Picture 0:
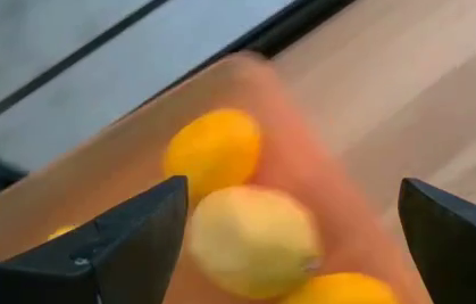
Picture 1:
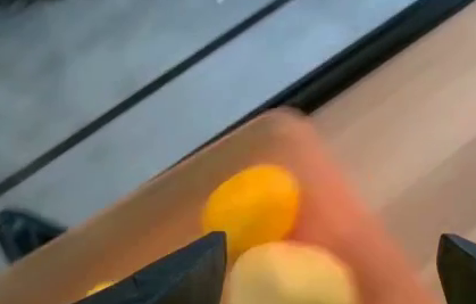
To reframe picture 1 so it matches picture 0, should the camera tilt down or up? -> Down.
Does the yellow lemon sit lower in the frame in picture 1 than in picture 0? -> Yes.
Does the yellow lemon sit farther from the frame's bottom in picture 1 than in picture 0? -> No.
